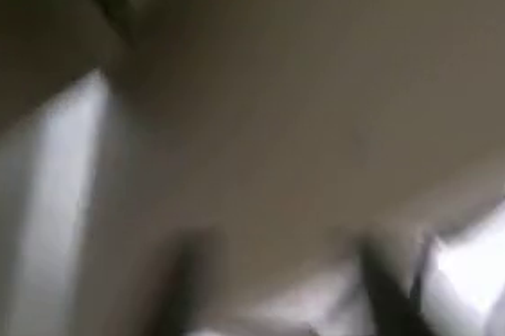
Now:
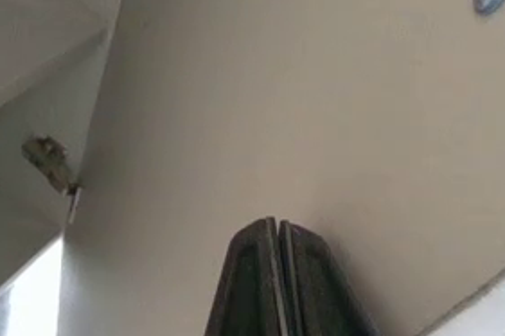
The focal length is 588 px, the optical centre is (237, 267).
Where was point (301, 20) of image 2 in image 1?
out of view
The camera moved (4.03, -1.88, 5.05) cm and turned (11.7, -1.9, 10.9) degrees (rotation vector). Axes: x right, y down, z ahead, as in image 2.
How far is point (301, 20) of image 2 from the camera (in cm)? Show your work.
Match in image 1: out of view, so can't triangulate
Estimated depth ≈ 16.1 cm
